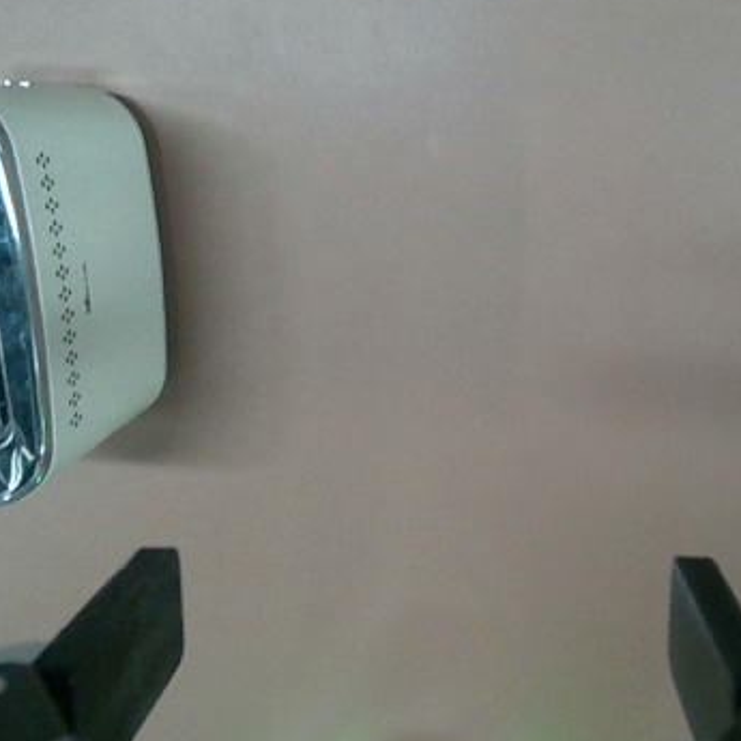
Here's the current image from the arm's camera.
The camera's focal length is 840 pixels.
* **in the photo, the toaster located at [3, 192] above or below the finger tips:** above
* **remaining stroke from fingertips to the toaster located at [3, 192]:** 11.6 inches
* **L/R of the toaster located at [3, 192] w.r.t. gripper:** left
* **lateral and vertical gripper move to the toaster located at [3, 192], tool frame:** left by 9.8 inches, up by 3.5 inches
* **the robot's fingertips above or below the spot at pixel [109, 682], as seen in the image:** above
